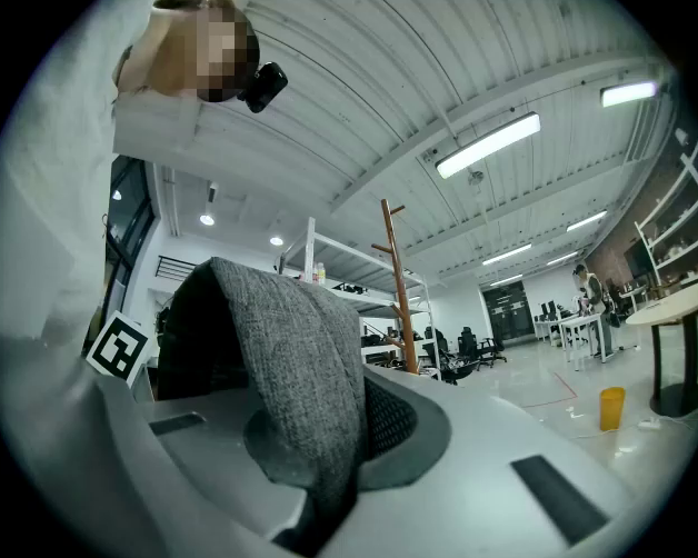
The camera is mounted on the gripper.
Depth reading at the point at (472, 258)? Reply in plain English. Maybe 3.79 metres.
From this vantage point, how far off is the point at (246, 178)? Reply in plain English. Approximately 1.67 metres.
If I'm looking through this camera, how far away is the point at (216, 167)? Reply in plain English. Around 1.44 metres.
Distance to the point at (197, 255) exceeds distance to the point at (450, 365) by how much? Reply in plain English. Roughly 0.58 metres.
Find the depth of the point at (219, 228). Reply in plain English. It's roughly 2.55 metres from the lens.
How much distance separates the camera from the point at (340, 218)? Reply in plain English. I'd estimate 2.47 metres.
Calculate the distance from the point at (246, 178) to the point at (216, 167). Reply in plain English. That's roughly 0.39 metres.
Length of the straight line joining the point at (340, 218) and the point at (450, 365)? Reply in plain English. Estimated: 2.86 metres.
